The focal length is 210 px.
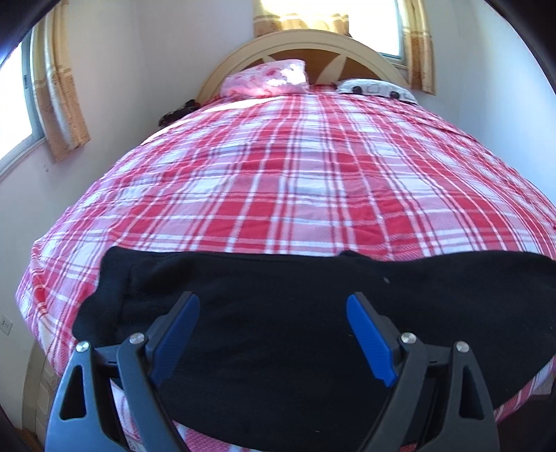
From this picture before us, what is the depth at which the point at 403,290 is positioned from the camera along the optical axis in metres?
0.13

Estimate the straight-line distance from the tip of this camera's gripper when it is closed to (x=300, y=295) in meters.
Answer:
0.03

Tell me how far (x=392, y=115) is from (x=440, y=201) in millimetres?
624

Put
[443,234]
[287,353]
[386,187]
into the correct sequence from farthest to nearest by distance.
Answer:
[386,187]
[443,234]
[287,353]

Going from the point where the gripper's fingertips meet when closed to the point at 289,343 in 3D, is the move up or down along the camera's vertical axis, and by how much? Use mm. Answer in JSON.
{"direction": "down", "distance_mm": 35}

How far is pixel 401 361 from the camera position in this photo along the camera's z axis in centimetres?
5.7

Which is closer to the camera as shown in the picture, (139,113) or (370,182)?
(370,182)

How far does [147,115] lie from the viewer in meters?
1.39

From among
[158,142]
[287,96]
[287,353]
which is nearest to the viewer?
[287,353]

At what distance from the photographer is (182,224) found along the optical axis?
250 millimetres

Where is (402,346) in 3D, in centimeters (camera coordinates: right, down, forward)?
(4.9, 4.1, 6.1)

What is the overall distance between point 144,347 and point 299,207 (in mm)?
224

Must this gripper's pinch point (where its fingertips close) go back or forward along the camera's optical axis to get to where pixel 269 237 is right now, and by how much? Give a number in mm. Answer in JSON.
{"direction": "forward", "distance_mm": 89}

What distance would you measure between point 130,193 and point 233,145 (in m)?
0.23

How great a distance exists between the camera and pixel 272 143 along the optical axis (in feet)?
1.32

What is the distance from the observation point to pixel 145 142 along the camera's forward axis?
0.67 meters

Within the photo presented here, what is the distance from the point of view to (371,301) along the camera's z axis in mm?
133

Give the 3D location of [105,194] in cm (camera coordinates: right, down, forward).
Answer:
(-36.6, -9.4, 35.6)

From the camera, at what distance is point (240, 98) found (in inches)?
40.97

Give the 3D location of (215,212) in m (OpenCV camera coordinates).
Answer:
(-0.070, -0.031, 0.262)

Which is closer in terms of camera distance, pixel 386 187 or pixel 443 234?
pixel 443 234

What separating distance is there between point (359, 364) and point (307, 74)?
1.76 metres

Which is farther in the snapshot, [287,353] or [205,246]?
[205,246]

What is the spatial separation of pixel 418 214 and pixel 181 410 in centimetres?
29.2

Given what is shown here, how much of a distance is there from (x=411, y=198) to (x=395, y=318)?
18.1 centimetres

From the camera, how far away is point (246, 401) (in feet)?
0.35

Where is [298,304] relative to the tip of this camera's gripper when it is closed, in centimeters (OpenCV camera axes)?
(1.9, 1.2, 1.3)
